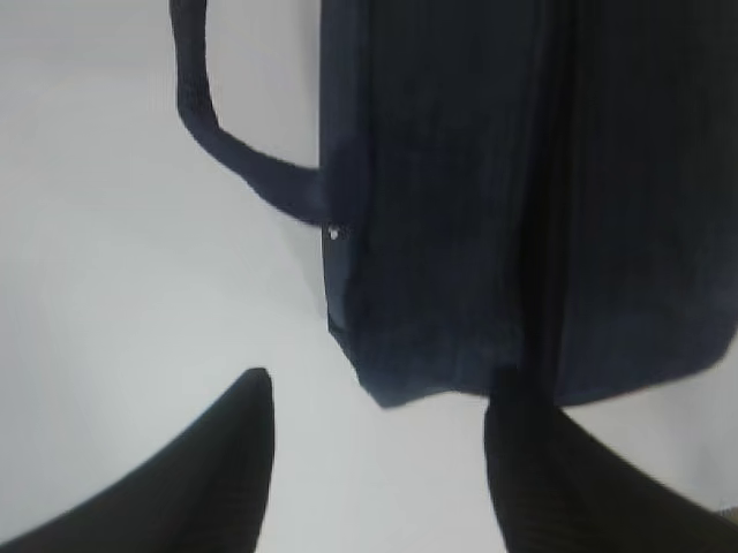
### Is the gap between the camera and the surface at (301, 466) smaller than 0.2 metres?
no

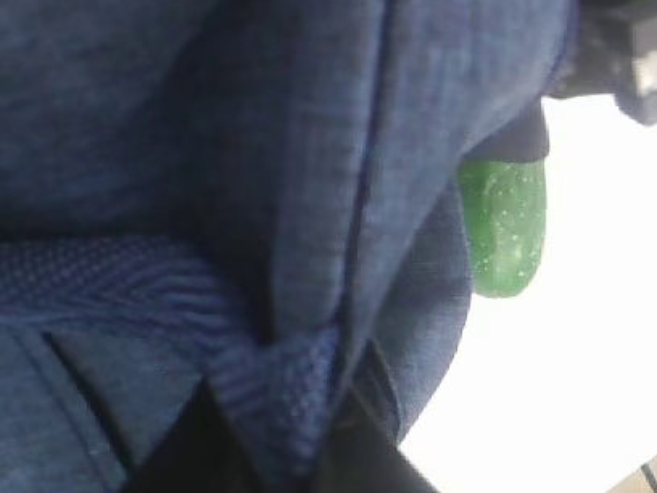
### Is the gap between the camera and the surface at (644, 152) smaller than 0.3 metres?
no

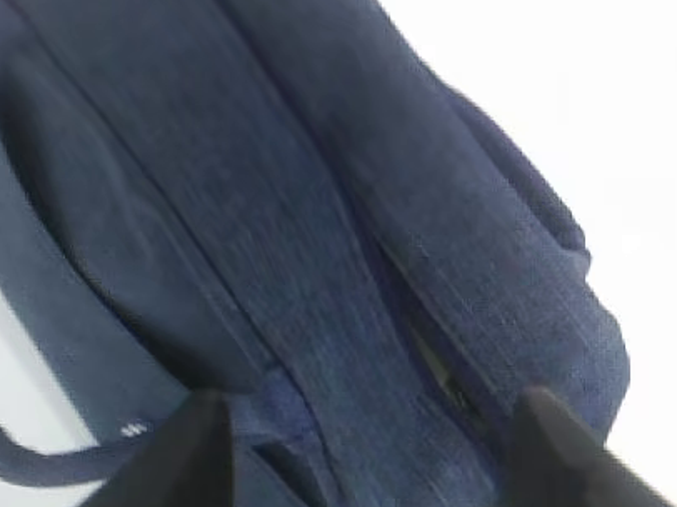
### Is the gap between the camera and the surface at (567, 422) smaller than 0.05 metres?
no

